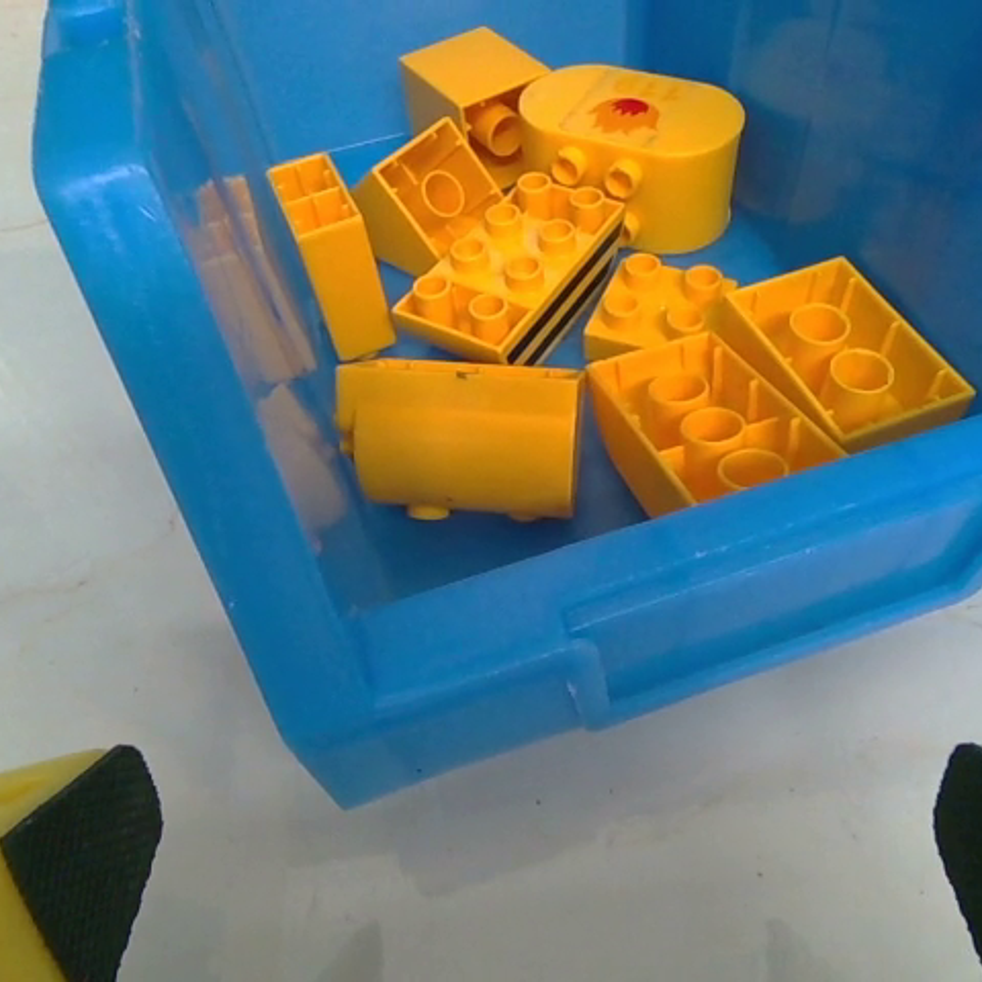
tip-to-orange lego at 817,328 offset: 0.063 metres to the right, 0.026 metres up, 0.110 metres forward.
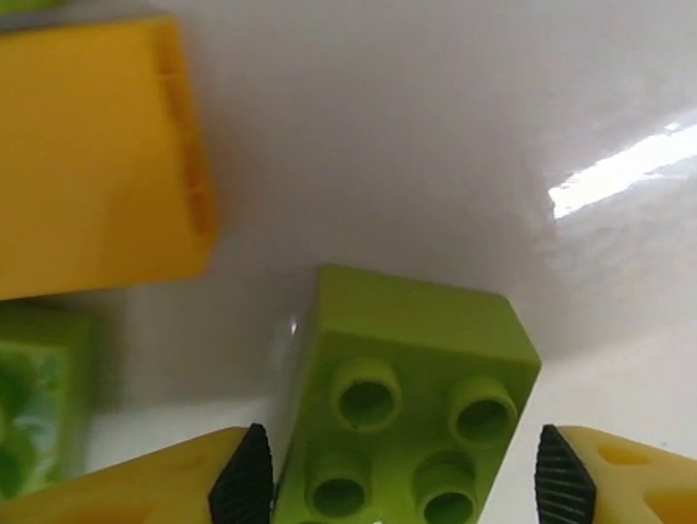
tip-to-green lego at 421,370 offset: 0.002 metres to the right, 0.019 metres up, 0.003 metres back.
